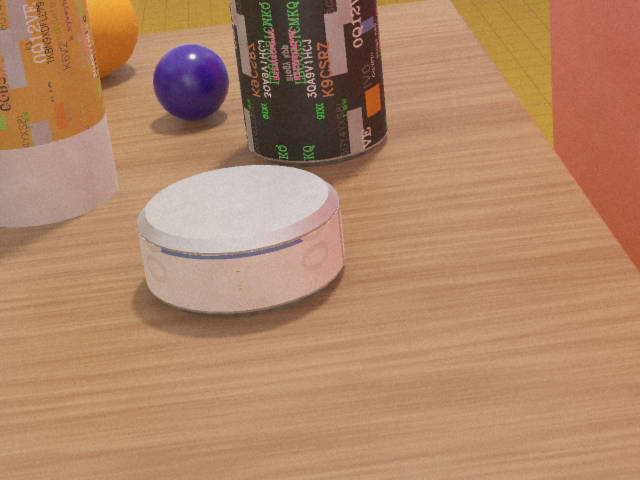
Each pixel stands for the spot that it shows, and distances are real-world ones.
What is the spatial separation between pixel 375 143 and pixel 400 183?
4.5 centimetres

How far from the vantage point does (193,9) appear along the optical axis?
11.760 ft

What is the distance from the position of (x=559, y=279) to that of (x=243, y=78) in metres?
0.216

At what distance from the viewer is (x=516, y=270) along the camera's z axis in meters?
0.561

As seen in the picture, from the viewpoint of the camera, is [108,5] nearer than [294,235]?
No

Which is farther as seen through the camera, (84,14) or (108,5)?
(108,5)

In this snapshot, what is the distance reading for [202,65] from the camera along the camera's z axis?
747mm

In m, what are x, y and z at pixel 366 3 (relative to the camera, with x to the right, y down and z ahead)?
(0.023, -0.116, 0.667)

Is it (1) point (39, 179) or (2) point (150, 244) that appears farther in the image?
(1) point (39, 179)

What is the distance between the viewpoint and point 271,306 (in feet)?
1.782

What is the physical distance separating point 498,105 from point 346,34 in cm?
12.1

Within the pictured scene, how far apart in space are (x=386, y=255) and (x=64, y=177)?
0.168m

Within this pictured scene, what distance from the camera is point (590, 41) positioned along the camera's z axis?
87.4 cm

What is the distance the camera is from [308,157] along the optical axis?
682mm

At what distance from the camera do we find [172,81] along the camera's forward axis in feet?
2.448

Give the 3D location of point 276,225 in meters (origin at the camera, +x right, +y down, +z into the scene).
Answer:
(-0.017, -0.006, 0.540)

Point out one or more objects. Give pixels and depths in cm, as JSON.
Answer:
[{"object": "ball", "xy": [191, 82], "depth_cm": 74.5}]

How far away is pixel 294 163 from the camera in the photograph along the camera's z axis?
686mm
